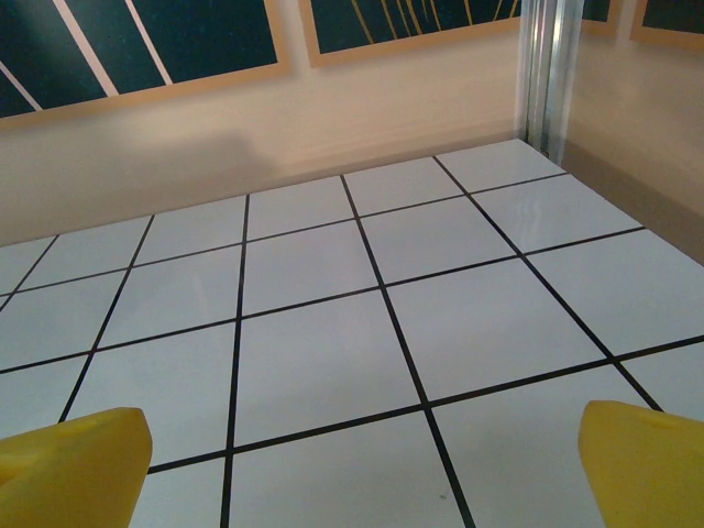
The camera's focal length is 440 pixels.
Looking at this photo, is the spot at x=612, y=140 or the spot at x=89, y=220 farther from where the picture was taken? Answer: The spot at x=89, y=220.
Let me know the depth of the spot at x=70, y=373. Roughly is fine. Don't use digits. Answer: Eleven inches.
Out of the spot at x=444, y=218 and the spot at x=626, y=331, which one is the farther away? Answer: The spot at x=444, y=218.
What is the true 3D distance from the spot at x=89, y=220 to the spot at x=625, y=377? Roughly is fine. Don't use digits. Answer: Twenty inches.
